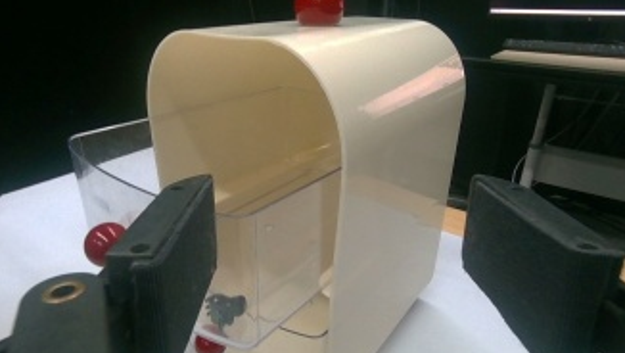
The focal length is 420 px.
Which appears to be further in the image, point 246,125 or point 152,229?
point 246,125

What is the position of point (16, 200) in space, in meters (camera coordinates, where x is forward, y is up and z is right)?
(0.470, -0.028, -0.346)

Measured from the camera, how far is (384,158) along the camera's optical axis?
0.19 metres

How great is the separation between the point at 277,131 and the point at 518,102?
175.8 centimetres

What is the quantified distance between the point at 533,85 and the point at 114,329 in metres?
2.08

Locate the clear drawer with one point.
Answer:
[271,258]

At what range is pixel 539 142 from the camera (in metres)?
1.59

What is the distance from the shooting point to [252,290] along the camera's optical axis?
14.3 centimetres

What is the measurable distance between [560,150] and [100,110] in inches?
64.74

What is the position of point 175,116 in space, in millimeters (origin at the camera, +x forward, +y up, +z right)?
(239, 35, -80)

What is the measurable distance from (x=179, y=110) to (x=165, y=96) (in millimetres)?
13

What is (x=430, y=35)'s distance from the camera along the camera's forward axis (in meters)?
0.25

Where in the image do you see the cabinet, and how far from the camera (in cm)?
(369, 185), 18.5 cm

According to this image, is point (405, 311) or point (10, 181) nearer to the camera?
point (405, 311)

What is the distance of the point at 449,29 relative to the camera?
77.61 inches

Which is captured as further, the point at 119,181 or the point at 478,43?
the point at 478,43

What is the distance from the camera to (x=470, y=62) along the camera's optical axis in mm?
1177

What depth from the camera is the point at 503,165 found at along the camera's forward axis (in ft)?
6.24

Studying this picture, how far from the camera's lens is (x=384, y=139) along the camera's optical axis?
18.6cm
